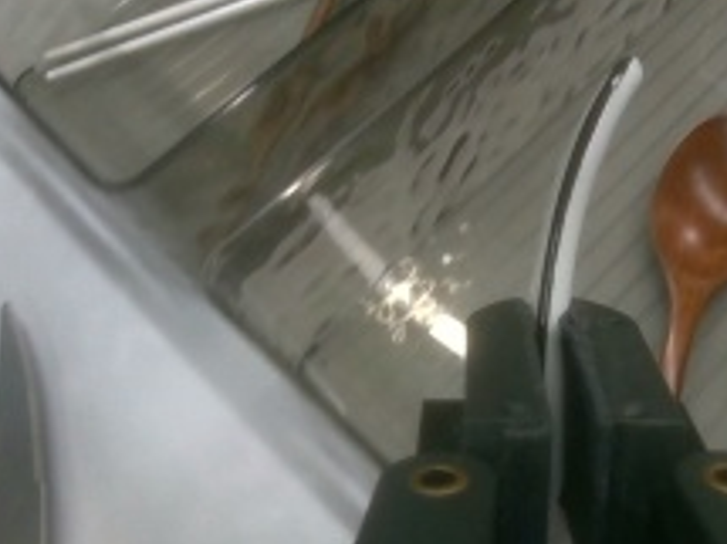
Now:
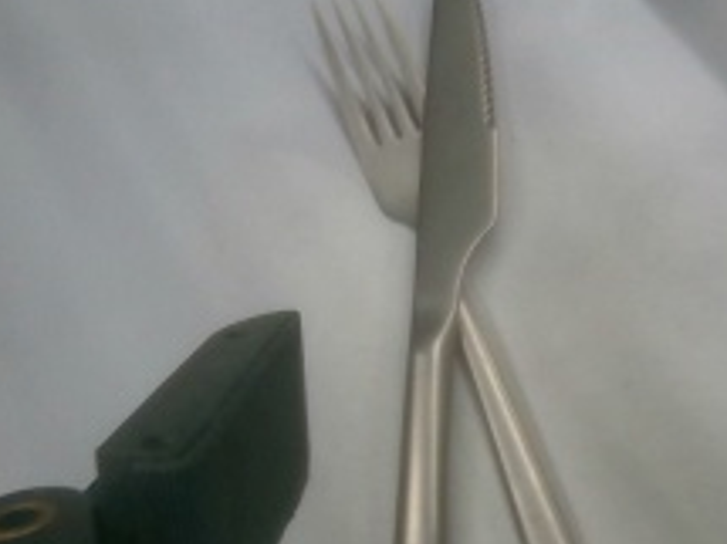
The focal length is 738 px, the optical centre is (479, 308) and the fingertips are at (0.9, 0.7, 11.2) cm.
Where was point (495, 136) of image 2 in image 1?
[45, 488]
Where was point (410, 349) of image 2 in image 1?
out of view
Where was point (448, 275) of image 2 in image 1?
out of view
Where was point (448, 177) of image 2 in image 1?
[5, 526]
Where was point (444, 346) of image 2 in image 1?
out of view
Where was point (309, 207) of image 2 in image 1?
out of view
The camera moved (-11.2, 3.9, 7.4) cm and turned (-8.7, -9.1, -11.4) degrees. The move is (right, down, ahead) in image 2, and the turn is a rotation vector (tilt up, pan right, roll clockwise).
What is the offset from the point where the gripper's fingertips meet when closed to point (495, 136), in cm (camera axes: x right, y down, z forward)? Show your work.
Match in image 1: (45, 488)
Lens distortion: small
Without the rotation = (45, 488) rotated by (8.7, 9.1, 11.4) degrees = (182, 295)
Shift in x = 182 - 495 = -313 px
Pixels from centre = 182 - 479 = -297 px
Depth = (focal length × move right - pixels from centre × move ahead) / shift = (738 × (-11.2) - (-297) × 7.4) / (-313) = (-8265.6 - (-2197.8)) / (-313) = -6067.8 / (-313) = 19.4 cm
Right of the camera = (x - centre x) × depth / focal length = (495 - 479) × 19.4 / 738 = 0.4 cm
Down from the camera = (y - centre y) × depth / focal length = (136 - 308) × 19.4 / 738 = -4.5 cm
From the fingertips = (right, down, depth) - fingertips = (0.4, -4.5, 19.4) - (0.9, 0.7, 11.2) = (-0.5, -5.2, 8.2) cm
Would closing now pinch that exact spot? no
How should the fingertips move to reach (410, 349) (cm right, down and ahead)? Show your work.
Match in image 1: out of view, so can't triangulate
Estimated depth ≈ 17.8 cm
Right of the camera = (x - centre x) × depth / focal length = (410 - 479) × 17.8 / 738 = -1.7 cm
Down from the camera = (y - centre y) × depth / focal length = (349 - 308) × 17.8 / 738 = 1.0 cm
From the fingertips = (right, down, depth) - fingertips = (-1.7, 1.0, 17.8) - (0.9, 0.7, 11.2) = (-2.6, 0.3, 6.6) cm
Would closing now pinch that exact spot? no
